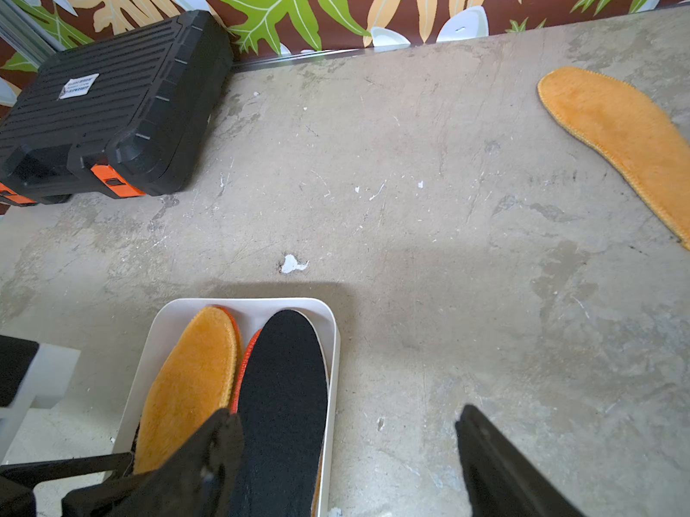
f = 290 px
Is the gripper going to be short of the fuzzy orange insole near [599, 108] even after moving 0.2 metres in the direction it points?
Yep
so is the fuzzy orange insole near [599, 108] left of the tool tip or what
Nope
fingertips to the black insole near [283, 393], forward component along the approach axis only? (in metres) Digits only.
0.103
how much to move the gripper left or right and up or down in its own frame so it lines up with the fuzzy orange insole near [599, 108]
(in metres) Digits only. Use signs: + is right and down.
0.257, -0.084
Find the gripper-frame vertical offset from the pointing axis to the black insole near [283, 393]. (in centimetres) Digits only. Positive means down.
11.0
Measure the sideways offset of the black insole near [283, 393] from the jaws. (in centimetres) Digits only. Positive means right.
-5.0
